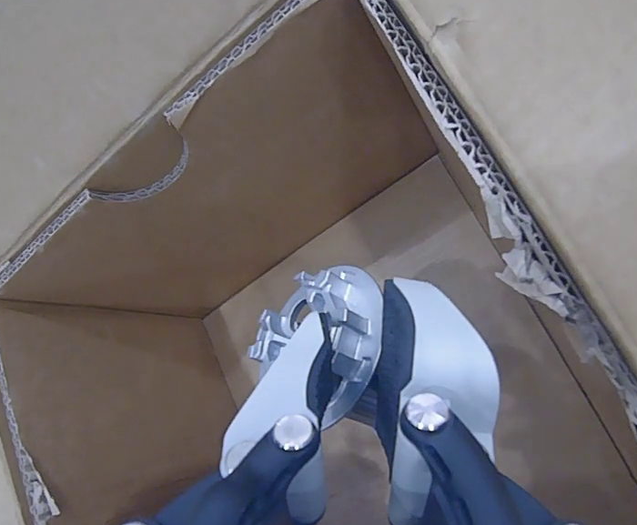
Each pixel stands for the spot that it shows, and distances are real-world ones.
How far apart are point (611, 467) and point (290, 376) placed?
0.688 feet

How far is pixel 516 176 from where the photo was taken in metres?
0.104

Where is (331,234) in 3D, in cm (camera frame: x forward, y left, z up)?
(31.2, -0.9, 1.5)

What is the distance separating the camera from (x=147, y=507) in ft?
0.772

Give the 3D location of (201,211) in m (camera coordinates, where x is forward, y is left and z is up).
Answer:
(0.239, 0.060, 0.023)

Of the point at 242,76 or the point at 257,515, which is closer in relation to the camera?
the point at 257,515

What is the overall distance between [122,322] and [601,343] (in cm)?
26.9

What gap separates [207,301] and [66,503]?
0.152 metres

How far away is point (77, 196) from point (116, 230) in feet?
0.091

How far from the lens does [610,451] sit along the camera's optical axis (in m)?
0.207

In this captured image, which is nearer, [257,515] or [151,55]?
[257,515]

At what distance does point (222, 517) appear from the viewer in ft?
0.228

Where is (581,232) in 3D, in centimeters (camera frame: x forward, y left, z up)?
(9.4, -6.0, 0.6)

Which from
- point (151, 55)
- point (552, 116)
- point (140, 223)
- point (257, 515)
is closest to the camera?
point (257, 515)

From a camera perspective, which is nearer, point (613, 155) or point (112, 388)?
point (613, 155)

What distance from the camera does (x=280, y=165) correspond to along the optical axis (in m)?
0.234

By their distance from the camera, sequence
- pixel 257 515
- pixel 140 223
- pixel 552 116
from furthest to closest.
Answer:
pixel 140 223 > pixel 552 116 > pixel 257 515

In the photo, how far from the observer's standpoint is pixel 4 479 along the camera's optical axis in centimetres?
19.6

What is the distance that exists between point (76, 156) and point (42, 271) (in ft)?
0.220

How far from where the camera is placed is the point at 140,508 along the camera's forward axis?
0.760 feet

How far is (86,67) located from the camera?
0.579ft

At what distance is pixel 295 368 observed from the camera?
0.329ft

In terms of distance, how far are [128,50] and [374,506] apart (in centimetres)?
27.1
